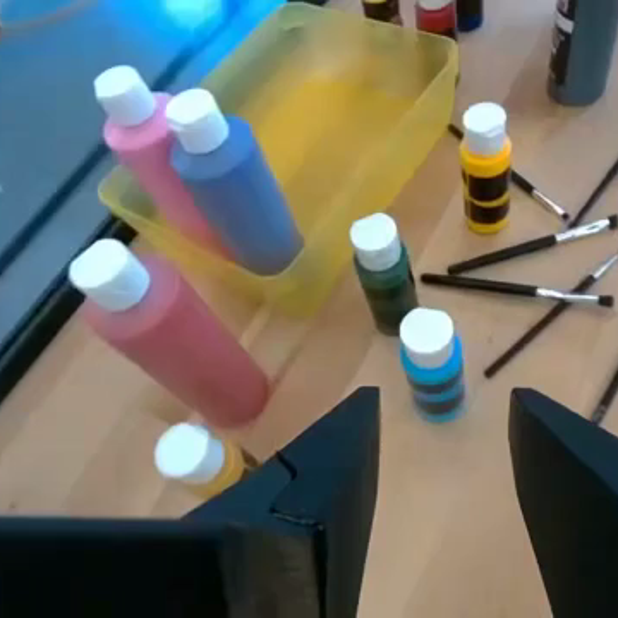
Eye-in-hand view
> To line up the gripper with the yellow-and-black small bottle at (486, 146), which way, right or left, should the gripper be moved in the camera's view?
right
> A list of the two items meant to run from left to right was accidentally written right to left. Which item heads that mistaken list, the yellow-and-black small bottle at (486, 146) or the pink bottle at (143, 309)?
the yellow-and-black small bottle
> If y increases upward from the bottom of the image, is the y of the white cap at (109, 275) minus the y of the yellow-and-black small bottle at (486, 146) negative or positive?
negative
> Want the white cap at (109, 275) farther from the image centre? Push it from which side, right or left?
right
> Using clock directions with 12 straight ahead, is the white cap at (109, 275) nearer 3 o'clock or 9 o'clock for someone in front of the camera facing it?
3 o'clock
